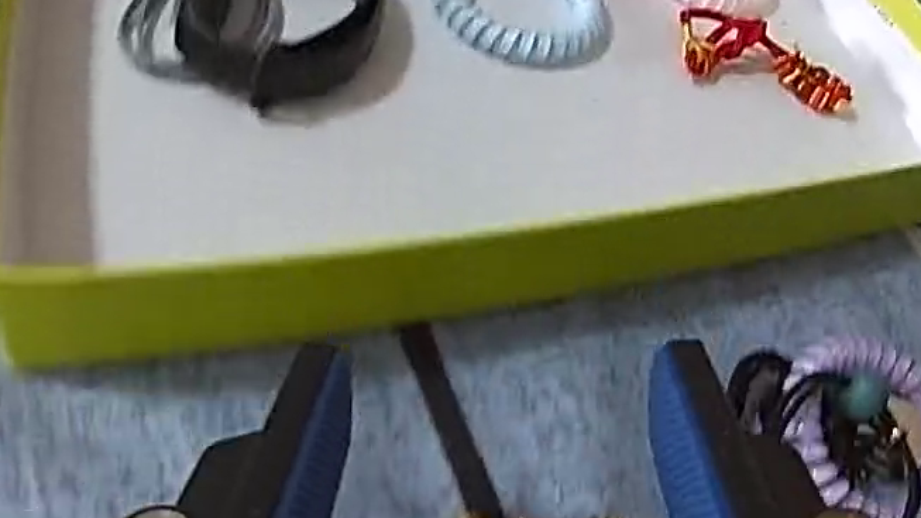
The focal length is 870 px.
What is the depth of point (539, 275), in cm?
18.0
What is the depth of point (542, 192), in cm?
21.6
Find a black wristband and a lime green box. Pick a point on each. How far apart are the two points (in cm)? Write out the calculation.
Black wristband: pixel (315, 65), depth ≈ 21.0 cm
Lime green box: pixel (136, 212), depth ≈ 18.5 cm
Difference across the image ≈ 5.1 cm
Depth difference = 21.0 - 18.5 = 2.5 cm
Straight-line distance = √(difference across the image² + depth difference²) = √(5.1² + 2.5²) = 5.7 cm
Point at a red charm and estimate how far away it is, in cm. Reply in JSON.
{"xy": [715, 40], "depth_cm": 26.7}
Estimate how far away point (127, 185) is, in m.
0.189
